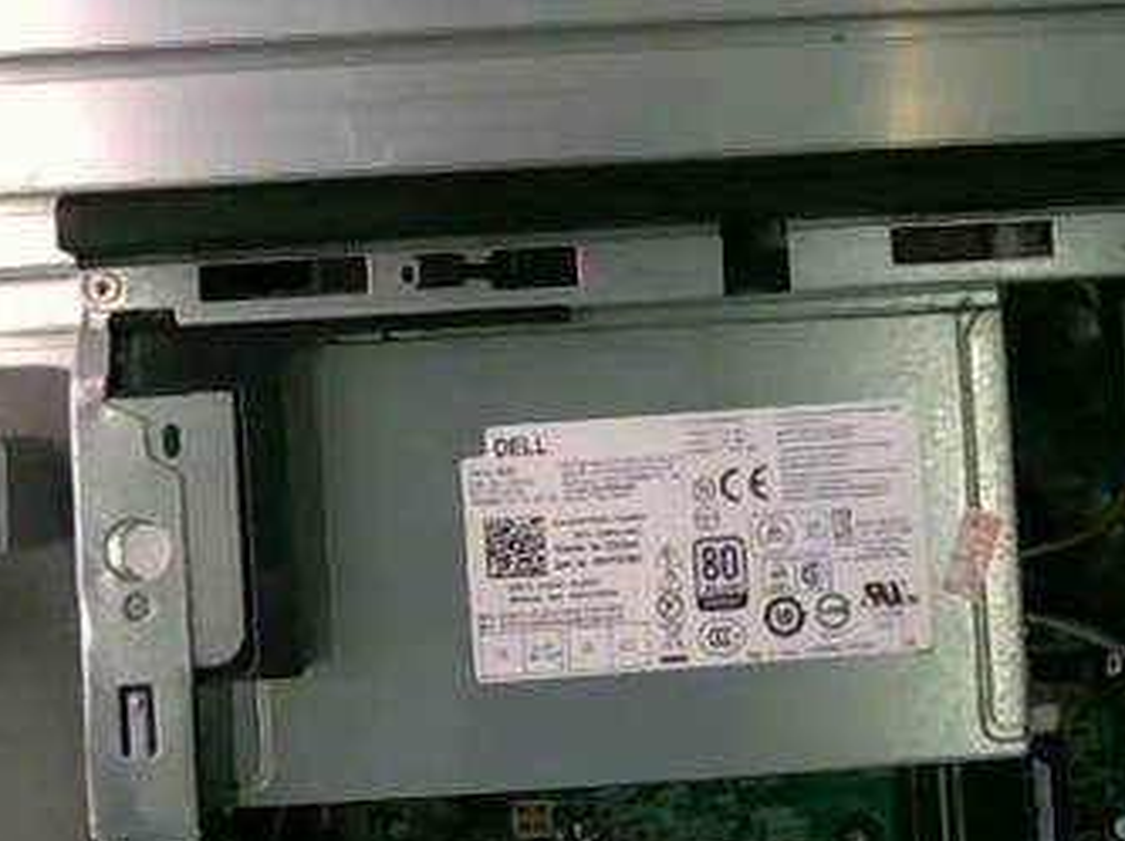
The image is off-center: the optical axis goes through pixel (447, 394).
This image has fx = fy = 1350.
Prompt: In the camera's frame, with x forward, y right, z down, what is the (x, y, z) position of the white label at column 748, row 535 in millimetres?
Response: (223, 50, 24)

